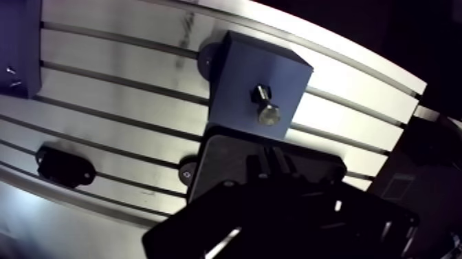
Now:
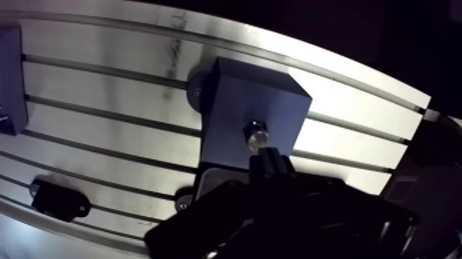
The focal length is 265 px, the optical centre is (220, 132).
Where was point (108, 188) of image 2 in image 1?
[114, 155]
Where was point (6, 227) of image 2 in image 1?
[7, 197]
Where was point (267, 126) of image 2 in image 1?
[271, 94]
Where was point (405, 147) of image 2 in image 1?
[401, 130]
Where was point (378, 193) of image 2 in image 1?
[374, 175]
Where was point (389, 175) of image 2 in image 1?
[385, 157]
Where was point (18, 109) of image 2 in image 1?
[32, 74]
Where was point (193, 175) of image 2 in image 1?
[198, 144]
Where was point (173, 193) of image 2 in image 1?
[177, 162]
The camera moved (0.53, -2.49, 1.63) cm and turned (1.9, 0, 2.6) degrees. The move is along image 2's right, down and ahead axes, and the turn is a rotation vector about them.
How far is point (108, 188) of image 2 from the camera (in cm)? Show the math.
Same point in image 1: (114, 155)
Lens distortion: too large to triangulate
Estimated depth: about 32.1 cm
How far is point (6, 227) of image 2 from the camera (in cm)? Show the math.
Same point in image 1: (7, 197)
Lens distortion: too large to triangulate
Estimated depth: about 34.8 cm
